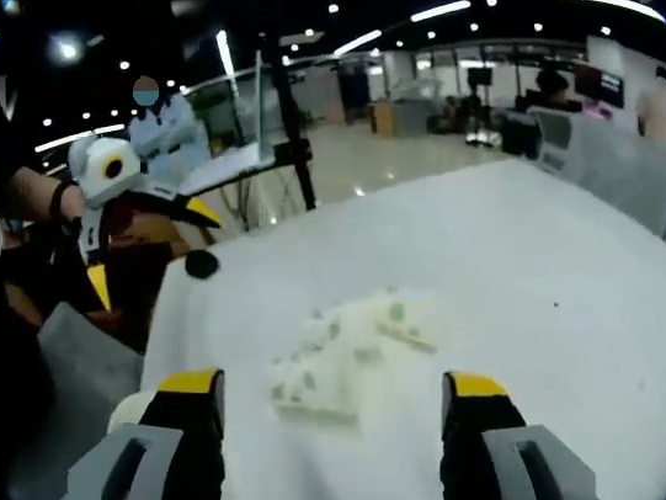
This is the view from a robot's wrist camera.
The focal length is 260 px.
Q: Tell me the distance from the viewpoint to the spot at pixel [414, 292].
A: about 0.3 metres
Q: Which one is closer up, the spot at pixel [349, 413] or the spot at pixel [353, 95]?
A: the spot at pixel [349, 413]
Q: At what distance from the camera does the spot at pixel [190, 127] appear?
A: about 1.3 metres
